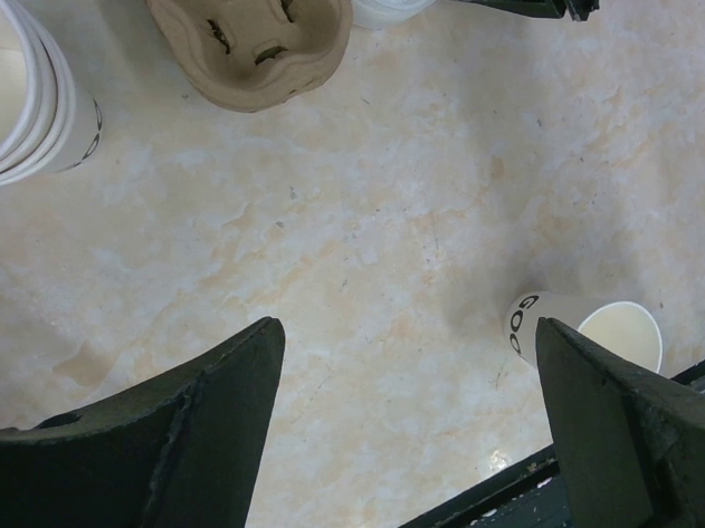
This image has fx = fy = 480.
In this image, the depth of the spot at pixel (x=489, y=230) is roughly 0.414 m.
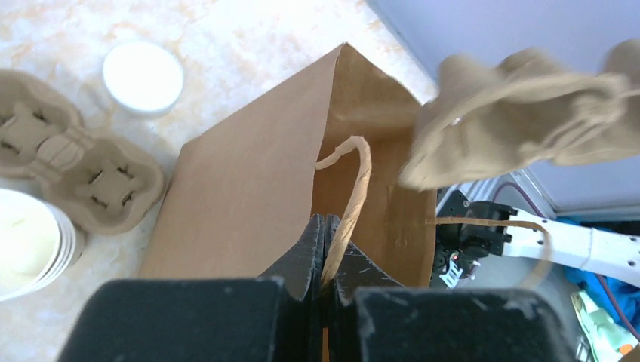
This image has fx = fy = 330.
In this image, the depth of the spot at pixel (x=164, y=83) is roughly 0.440 m.
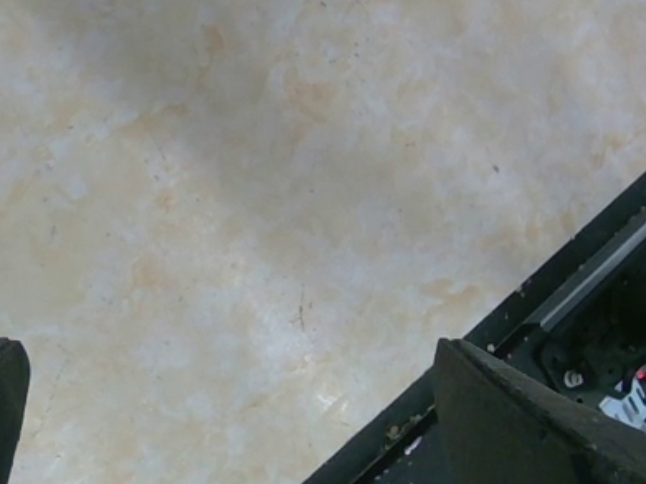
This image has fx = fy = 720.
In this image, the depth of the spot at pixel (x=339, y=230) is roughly 0.505 m.
